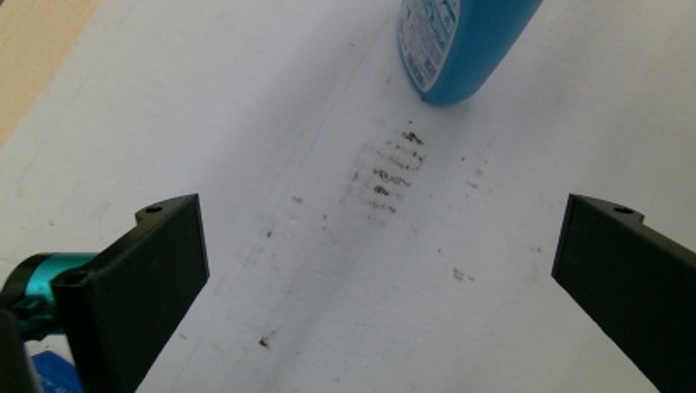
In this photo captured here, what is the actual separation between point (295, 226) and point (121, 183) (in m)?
0.134

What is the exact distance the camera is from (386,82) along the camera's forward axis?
0.906ft

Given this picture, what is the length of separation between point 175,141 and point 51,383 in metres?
0.176

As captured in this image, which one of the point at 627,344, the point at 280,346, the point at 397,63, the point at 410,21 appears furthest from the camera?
the point at 397,63

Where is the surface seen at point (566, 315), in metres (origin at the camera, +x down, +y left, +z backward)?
(0.084, -0.153, -0.255)

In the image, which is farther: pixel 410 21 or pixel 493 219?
pixel 493 219

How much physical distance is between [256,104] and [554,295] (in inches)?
10.07

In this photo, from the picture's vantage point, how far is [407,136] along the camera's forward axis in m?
0.271

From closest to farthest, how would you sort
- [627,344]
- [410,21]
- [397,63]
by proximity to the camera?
[627,344], [410,21], [397,63]

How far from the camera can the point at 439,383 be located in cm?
25.1

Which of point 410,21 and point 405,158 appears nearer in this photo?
point 410,21

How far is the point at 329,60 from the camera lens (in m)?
0.279

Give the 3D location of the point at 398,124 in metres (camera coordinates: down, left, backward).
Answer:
(-0.053, -0.038, -0.272)

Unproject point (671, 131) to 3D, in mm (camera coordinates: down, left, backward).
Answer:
(-48, -238, -270)

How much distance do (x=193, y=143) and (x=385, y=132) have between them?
14.2cm

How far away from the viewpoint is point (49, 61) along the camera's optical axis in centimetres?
29.8

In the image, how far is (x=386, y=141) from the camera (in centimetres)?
27.1

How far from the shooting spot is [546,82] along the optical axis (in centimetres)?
27.5

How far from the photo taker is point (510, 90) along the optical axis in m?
0.274

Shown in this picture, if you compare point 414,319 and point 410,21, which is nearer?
point 410,21

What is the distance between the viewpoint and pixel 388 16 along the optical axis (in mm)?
282

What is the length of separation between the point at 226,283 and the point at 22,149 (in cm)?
18.6

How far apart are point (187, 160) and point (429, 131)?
180 millimetres
